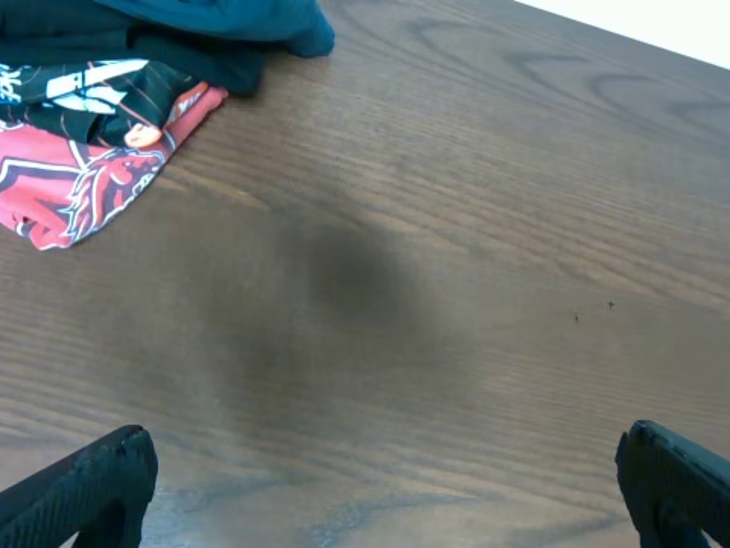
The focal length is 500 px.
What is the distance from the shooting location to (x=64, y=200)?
329mm

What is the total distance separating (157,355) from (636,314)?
373 millimetres

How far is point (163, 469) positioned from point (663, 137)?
0.554m

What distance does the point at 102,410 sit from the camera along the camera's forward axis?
30.1 centimetres

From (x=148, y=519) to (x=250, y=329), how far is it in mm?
124

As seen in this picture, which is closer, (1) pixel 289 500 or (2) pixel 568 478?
(1) pixel 289 500

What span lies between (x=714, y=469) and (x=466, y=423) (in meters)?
0.282

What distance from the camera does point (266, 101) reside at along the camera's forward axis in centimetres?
42.6

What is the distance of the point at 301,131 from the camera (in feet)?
1.376

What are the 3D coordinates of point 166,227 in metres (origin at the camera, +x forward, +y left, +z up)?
(0.359, 0.141, 0.033)

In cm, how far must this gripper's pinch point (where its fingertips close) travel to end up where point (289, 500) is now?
23.4

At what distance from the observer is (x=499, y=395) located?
353 millimetres

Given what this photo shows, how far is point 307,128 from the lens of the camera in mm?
421

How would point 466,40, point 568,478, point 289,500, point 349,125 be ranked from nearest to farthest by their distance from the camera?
point 289,500 < point 568,478 < point 349,125 < point 466,40

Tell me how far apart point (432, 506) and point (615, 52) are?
0.532 metres

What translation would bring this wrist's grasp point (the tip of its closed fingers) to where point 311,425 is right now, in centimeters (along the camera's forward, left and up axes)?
(22.5, 3.8, -6.4)

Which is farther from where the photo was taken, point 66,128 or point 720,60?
point 720,60

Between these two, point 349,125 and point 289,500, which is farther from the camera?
point 349,125

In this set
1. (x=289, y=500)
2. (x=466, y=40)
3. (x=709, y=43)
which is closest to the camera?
(x=289, y=500)

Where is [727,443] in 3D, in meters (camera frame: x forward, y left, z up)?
(0.373, -0.287, -0.134)

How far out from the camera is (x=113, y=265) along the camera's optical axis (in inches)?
13.38

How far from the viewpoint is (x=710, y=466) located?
70 mm

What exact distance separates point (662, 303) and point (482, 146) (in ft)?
0.691

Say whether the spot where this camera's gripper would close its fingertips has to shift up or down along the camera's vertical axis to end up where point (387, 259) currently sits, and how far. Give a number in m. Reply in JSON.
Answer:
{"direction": "up", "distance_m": 0.045}

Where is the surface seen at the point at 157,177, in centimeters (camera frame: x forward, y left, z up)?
(37.5, 15.4, 7.2)

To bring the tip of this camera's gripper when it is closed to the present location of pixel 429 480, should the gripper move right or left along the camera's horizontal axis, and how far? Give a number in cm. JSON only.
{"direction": "right", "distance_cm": 3.9}

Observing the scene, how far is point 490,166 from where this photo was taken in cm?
44.4
